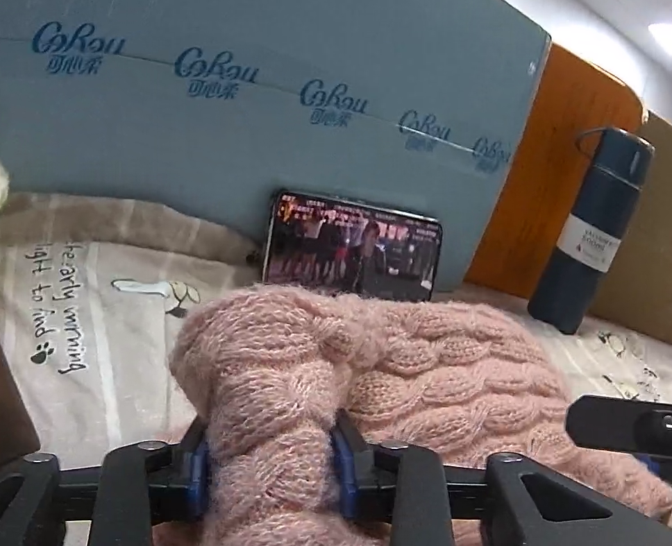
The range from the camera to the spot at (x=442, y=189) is 16.7 in.
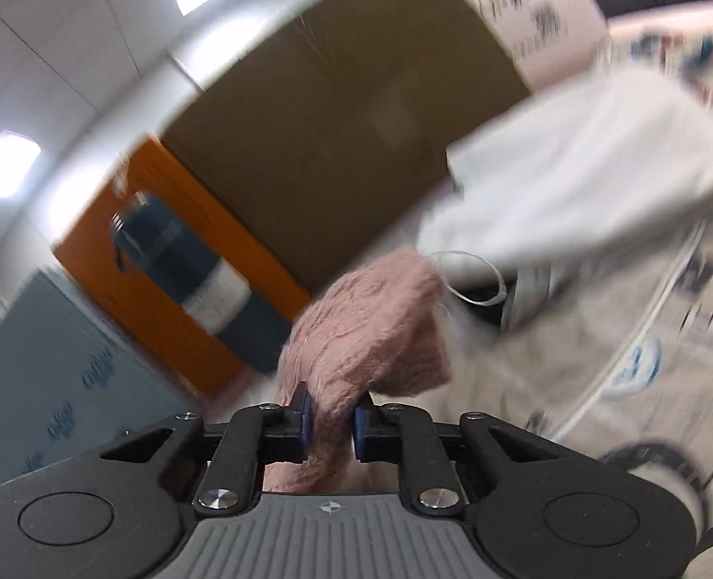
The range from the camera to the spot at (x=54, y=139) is 96.8 in.
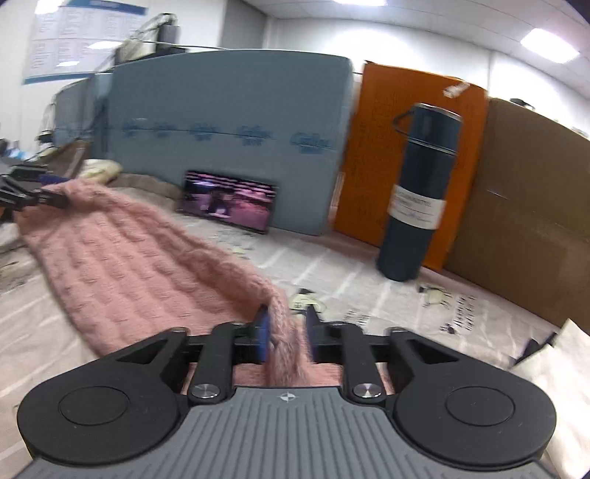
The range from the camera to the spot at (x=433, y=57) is 103.2 in.
